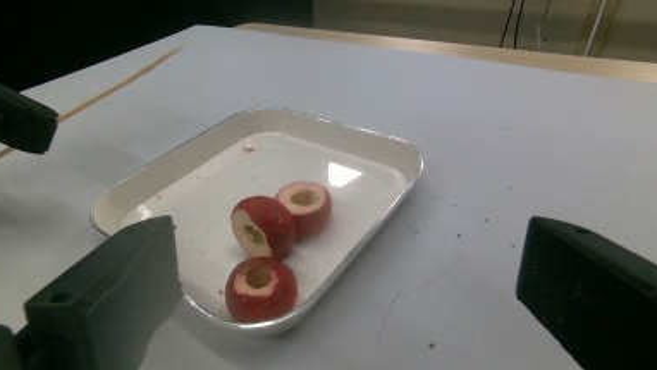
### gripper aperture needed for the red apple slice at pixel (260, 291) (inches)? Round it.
1

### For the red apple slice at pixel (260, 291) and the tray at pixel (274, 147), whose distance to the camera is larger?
tray

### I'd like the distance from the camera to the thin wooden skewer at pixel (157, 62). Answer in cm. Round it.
46

